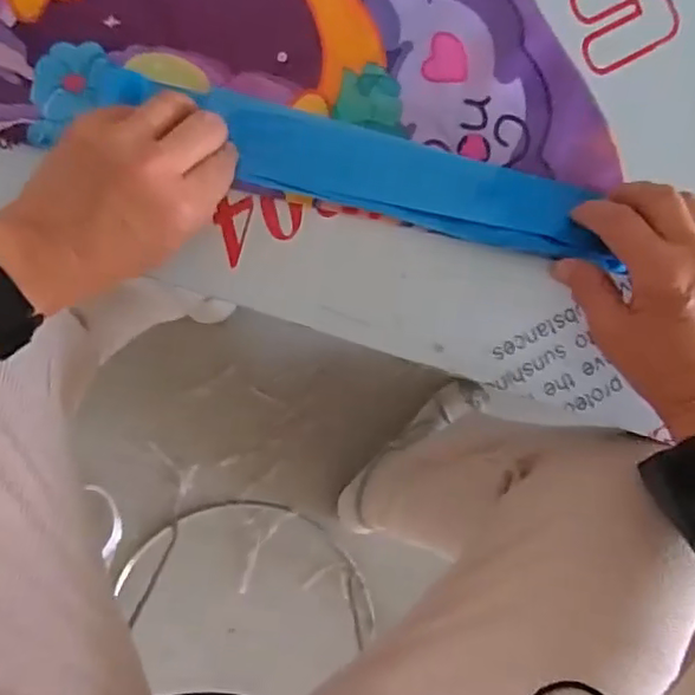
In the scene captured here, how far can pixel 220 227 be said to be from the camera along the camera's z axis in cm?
42.2

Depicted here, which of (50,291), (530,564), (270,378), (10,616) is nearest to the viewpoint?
(50,291)

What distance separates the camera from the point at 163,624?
2.886 ft

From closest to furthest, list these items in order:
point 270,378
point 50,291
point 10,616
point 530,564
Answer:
1. point 50,291
2. point 10,616
3. point 530,564
4. point 270,378

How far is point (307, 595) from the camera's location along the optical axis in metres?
0.88

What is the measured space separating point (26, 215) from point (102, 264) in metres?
0.04

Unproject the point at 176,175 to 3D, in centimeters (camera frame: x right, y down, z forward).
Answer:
(-8.7, -8.8, 34.4)

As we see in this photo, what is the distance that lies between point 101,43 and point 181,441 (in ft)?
1.78

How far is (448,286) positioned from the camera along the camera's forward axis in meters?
0.43

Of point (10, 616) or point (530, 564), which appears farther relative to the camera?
point (530, 564)

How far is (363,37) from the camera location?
1.389 feet

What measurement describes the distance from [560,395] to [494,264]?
0.10m

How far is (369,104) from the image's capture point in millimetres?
426

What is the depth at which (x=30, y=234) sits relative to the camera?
0.33 meters

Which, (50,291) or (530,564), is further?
(530,564)

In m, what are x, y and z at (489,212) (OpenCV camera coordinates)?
(0.091, -0.087, 0.432)

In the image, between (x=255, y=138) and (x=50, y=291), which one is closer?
(x=50, y=291)

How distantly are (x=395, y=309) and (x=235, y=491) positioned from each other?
1.683 ft

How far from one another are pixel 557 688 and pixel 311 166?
1.127ft

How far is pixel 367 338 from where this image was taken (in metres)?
0.44

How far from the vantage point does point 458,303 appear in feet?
1.42

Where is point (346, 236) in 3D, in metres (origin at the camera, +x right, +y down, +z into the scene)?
(0.000, -0.070, 0.430)

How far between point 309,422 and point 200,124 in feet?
1.87
